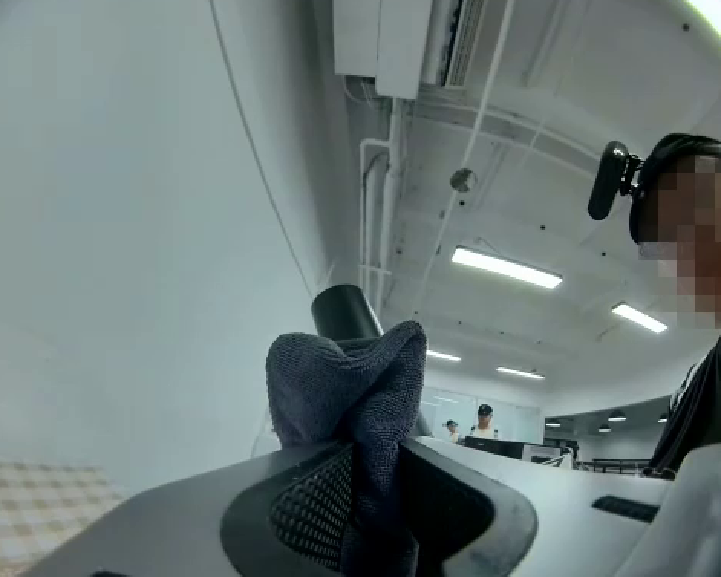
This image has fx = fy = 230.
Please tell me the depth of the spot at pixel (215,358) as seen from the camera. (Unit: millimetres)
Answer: 1046
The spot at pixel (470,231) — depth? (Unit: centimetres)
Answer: 289.1
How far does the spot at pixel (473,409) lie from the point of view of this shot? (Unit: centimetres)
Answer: 465.0
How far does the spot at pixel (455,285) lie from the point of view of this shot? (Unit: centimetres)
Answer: 392.4
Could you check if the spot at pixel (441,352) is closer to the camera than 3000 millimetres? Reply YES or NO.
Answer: NO
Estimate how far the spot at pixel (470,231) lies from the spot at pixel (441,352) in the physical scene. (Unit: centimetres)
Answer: 380.2
